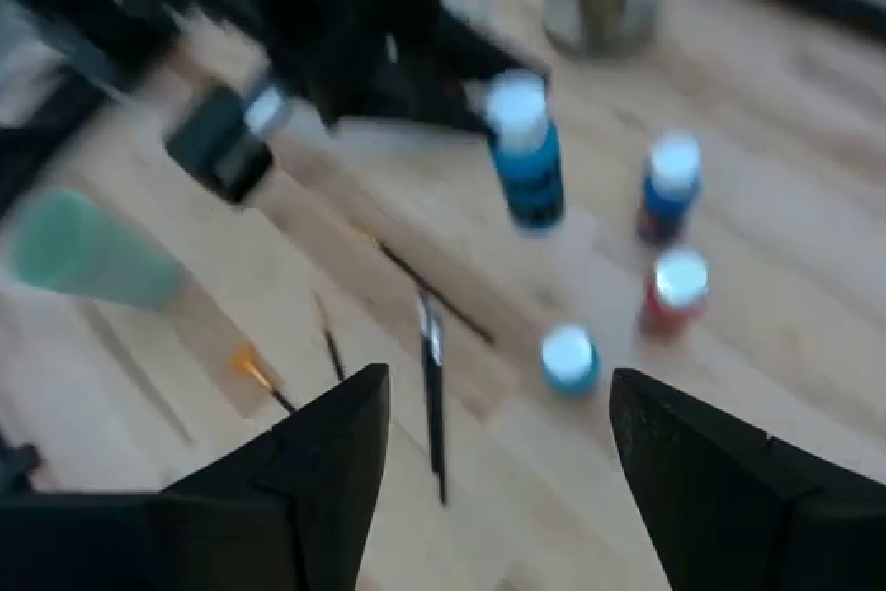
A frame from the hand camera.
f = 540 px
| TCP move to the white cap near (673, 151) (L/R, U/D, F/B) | 12 cm to the right, then 3 cm up, then 22 cm forward |
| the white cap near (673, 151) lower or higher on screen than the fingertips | higher |
